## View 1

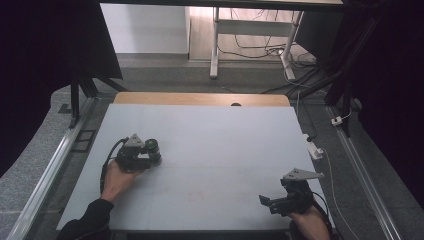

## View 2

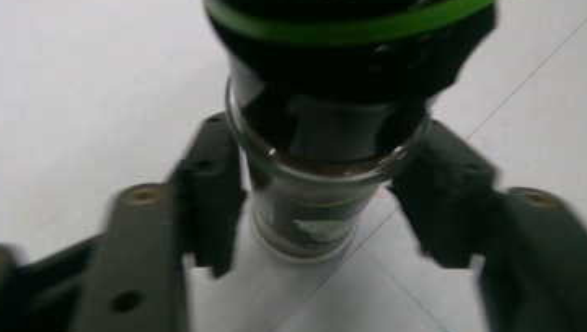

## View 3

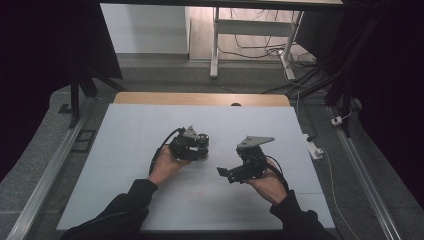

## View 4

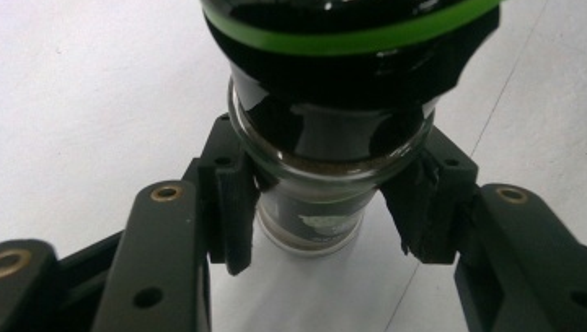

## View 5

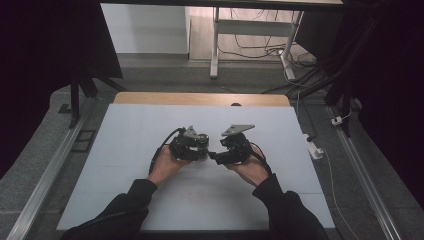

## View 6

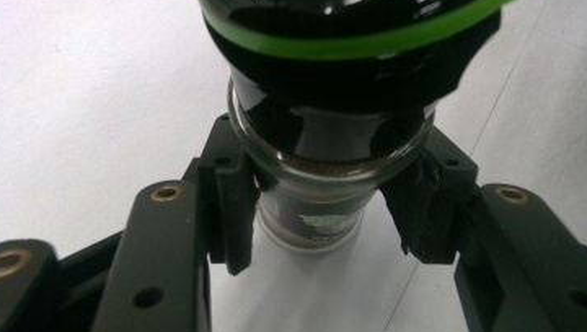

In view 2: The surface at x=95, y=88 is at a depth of 165 mm.
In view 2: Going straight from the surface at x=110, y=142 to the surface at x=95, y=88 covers 31 mm.
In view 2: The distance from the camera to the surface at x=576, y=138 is 162 mm.
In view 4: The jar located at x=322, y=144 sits 52 mm from the camera.
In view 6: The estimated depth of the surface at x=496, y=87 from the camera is 171 mm.
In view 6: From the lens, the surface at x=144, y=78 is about 169 mm away.
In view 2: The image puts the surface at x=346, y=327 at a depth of 122 mm.
